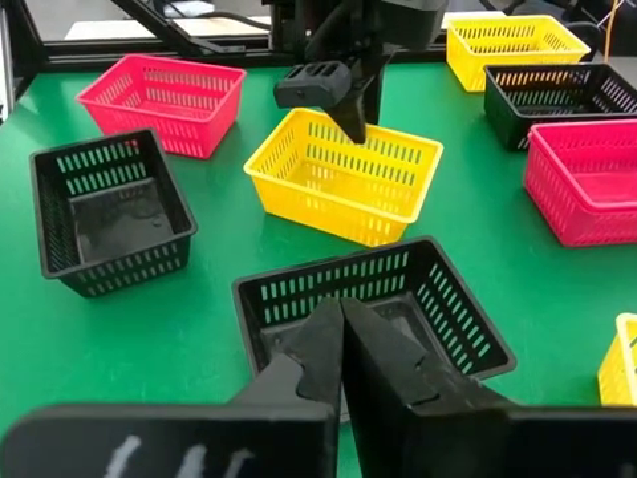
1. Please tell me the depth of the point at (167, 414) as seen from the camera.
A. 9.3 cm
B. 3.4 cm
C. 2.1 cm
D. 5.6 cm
B
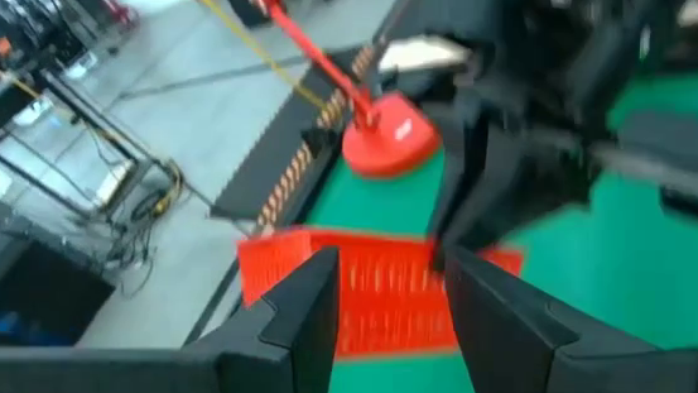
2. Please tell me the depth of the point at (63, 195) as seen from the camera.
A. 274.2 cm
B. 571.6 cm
A
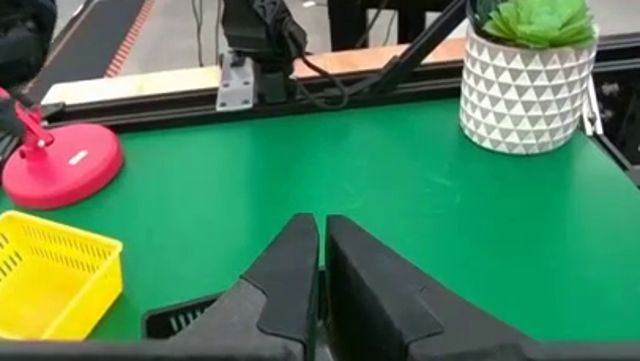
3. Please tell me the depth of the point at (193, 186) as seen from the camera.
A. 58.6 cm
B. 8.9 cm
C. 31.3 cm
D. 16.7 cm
A
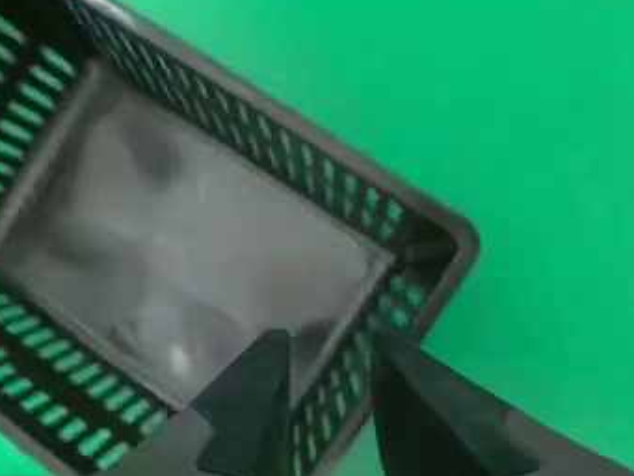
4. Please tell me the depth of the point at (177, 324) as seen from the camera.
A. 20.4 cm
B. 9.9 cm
A
